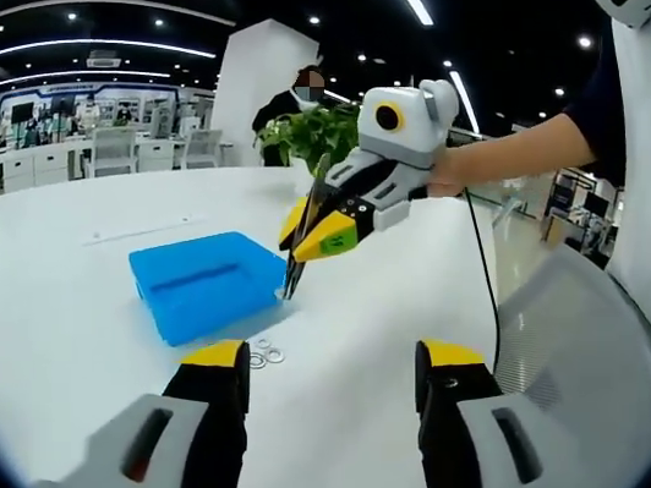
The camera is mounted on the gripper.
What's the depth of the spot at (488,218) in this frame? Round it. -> Around 1.2 meters
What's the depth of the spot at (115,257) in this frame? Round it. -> Around 0.3 meters
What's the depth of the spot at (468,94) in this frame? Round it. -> Around 3.8 meters
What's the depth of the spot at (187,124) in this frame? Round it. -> Around 2.9 meters
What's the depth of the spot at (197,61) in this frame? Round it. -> Around 3.9 meters
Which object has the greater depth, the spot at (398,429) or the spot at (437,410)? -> The spot at (398,429)
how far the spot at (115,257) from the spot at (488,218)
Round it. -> Around 1.5 meters
